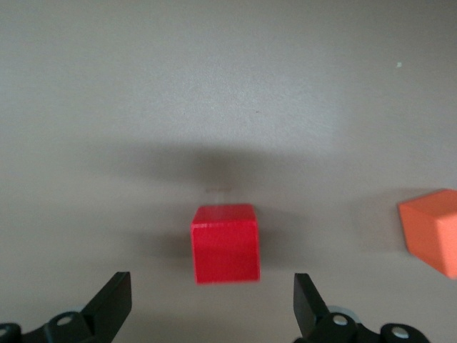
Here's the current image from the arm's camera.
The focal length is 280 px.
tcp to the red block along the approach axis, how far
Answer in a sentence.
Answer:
The forward distance from the fingertips along the approach axis to the red block is 2 inches.
